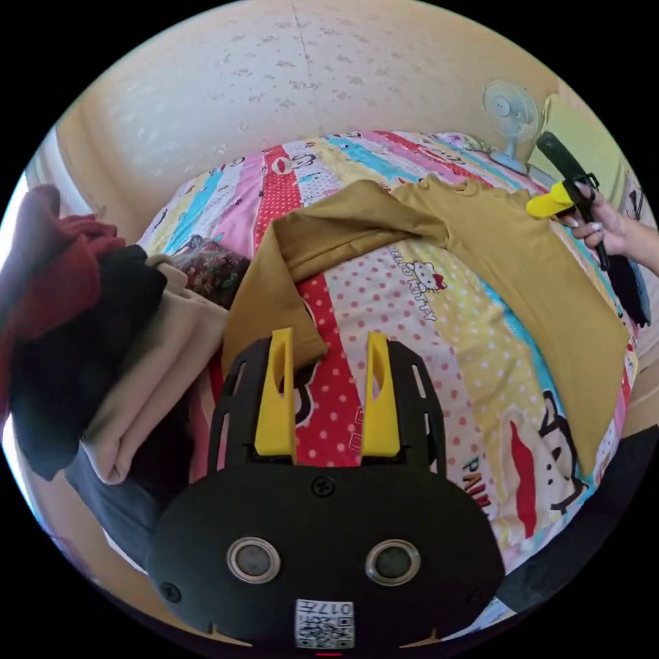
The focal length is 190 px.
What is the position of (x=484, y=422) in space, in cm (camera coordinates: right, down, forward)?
(13.0, 7.4, 12.5)

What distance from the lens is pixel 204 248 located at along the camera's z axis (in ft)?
0.747

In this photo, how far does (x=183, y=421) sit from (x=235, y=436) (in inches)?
6.37

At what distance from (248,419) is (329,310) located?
14.1cm

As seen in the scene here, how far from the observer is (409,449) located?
0.060m

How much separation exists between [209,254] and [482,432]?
0.359 metres

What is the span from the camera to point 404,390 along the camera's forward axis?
0.265 feet

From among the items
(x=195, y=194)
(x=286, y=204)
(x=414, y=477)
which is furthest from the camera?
(x=195, y=194)

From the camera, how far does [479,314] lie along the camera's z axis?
0.560ft

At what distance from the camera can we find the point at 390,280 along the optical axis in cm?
19.9

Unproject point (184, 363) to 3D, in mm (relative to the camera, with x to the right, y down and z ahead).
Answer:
(-129, 24, 140)

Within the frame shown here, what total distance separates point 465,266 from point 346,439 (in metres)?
0.242

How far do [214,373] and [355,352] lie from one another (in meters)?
0.147

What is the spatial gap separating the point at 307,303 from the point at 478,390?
18.5 centimetres

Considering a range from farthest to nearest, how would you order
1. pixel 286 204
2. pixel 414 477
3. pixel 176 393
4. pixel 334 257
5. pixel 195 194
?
pixel 195 194 > pixel 286 204 > pixel 334 257 > pixel 176 393 > pixel 414 477

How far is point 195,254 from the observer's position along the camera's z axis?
213mm

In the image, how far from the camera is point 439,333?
0.547 feet

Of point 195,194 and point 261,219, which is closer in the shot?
point 261,219

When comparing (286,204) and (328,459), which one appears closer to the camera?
(328,459)

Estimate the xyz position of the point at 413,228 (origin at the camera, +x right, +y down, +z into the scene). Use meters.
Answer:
(0.106, -0.139, 0.216)

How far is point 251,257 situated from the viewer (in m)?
0.242

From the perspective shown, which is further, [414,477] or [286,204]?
[286,204]

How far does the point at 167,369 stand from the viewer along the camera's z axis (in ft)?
0.404
